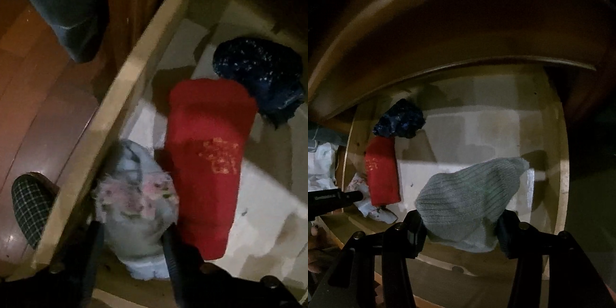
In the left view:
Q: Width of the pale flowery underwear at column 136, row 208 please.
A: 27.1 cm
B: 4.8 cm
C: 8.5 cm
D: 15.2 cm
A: B
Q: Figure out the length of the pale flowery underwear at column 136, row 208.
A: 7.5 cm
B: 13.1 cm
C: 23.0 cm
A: A
